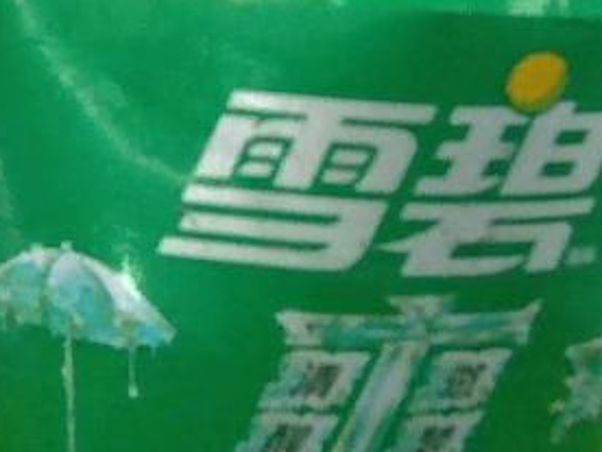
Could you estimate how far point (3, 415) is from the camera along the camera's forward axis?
0.177ft

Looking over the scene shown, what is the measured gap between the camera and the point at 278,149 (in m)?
0.045

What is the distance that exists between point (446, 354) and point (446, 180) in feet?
0.034

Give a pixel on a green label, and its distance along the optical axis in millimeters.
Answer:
[312, 317], 48 millimeters

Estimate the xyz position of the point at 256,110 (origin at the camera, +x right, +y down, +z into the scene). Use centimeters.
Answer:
(-0.2, -0.6, 4.4)

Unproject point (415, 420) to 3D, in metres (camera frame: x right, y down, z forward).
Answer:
(0.006, 0.011, 0.051)

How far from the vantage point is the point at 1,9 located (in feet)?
0.147

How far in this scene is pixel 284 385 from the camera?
4.9cm

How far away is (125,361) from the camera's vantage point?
4.9 cm

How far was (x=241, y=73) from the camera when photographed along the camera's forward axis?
4.3 centimetres

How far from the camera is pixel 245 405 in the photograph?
49 mm

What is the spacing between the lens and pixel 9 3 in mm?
44
